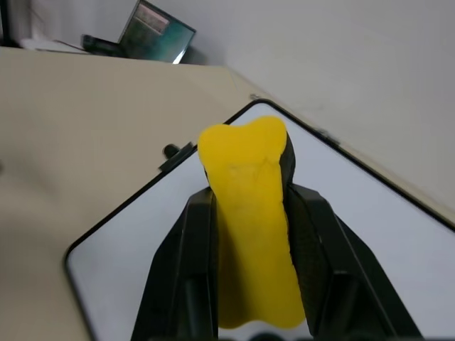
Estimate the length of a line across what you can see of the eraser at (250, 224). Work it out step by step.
Real size ~ 6.1 cm
Edge pixels: (241, 126), (259, 320)
Size in the image = sqrt((259 - 241)**2 + (320 - 126)**2) = 195 px
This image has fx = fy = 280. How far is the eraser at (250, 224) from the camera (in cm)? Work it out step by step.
Depth = focal length * real size / size in the image = 280 * 6.1 / 195 = 8.8 cm
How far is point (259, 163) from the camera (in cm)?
8.8
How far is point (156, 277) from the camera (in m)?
0.063
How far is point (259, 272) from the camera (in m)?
0.085
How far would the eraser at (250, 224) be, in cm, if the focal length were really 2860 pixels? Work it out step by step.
Depth = focal length * real size / size in the image = 2860 * 6.1 / 195 = 89.5 cm
